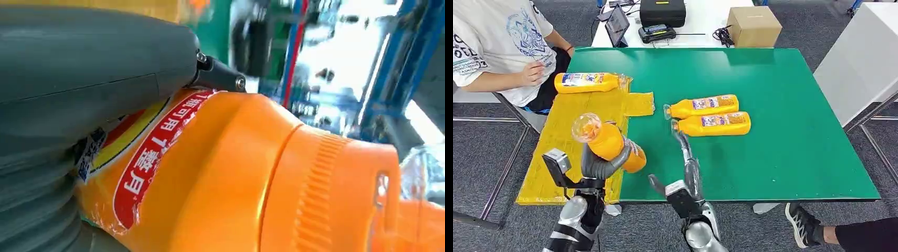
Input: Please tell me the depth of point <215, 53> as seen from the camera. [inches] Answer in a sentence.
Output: Seen from the camera, point <215, 53> lies at a depth of 28 in.
